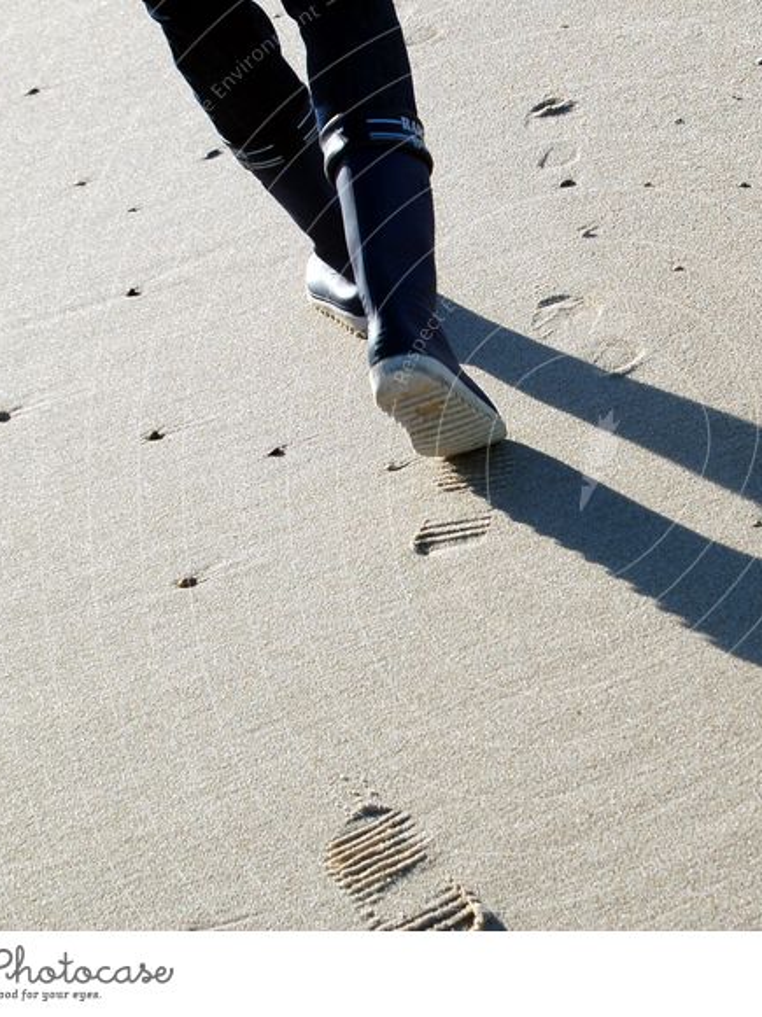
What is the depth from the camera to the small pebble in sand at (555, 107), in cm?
396.9
